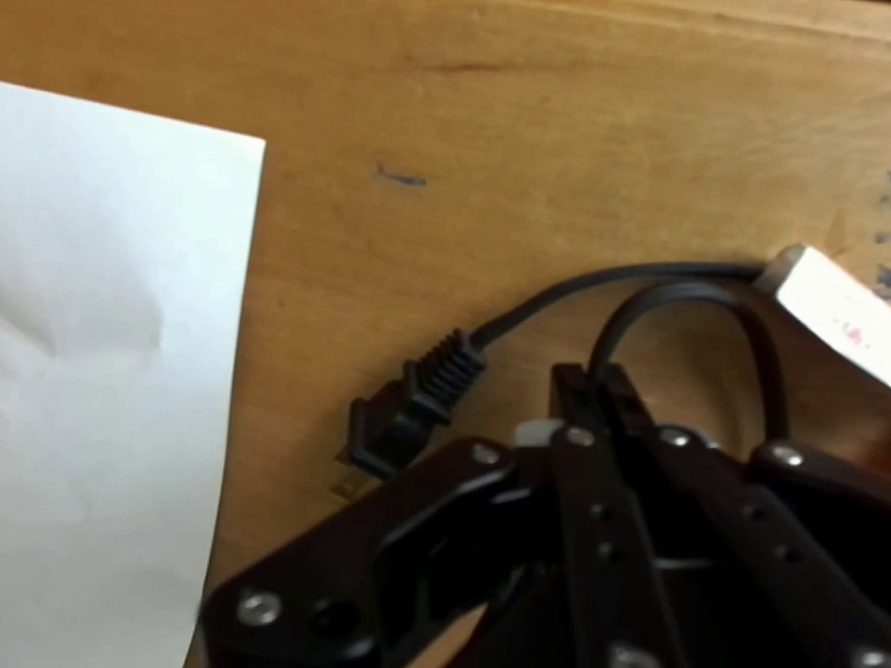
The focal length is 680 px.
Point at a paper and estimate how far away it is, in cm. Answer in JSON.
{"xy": [58, 207], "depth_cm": 20.3}
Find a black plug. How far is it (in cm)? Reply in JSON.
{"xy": [395, 418], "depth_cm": 18.0}
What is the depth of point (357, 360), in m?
0.20
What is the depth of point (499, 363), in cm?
19.5
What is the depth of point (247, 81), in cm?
19.6
